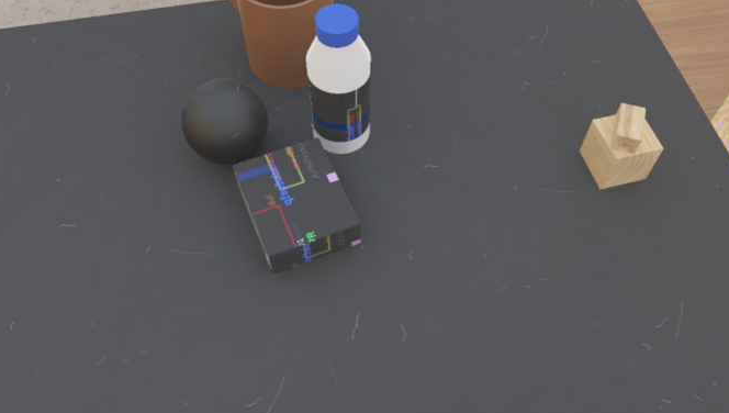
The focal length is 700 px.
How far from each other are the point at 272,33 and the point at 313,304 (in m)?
0.220

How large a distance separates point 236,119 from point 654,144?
315 millimetres

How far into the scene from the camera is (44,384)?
46.8 cm

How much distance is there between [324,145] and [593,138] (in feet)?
0.700

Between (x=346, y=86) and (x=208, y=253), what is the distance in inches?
6.34

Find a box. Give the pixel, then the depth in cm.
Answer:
(296, 204), 51.2 cm

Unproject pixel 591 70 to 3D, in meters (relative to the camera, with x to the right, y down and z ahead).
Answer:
(0.202, -0.121, 0.625)

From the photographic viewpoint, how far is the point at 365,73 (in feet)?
1.673

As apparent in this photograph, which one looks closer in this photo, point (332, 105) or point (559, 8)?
point (332, 105)

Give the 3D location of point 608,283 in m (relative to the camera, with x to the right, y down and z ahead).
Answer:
(0.178, 0.056, 0.510)

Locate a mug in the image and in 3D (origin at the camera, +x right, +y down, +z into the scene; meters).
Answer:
[279, 25], at (-0.067, -0.143, 0.552)

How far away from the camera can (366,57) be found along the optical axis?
507mm

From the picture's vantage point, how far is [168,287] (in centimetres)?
50.7

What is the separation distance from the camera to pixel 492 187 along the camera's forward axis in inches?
21.89

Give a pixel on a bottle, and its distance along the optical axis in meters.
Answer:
(339, 80), 0.502 meters

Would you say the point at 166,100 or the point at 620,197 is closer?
the point at 620,197

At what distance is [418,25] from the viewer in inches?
25.80

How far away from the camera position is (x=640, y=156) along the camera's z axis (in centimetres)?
52.8

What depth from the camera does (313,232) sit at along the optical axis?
1.639 ft

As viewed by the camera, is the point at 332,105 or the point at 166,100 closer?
the point at 332,105

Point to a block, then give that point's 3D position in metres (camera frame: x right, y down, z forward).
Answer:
[628,129], at (0.195, -0.057, 0.516)
